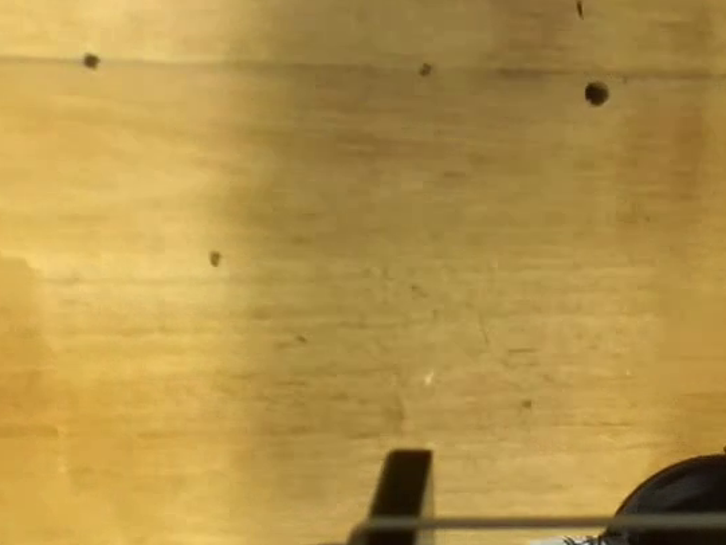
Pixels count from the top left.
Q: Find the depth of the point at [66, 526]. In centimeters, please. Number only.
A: 43.9
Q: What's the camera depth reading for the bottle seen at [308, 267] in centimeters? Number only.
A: Bottle not visible
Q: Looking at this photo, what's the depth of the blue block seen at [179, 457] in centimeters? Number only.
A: Not in view
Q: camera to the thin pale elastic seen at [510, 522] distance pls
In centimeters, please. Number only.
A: 42.5
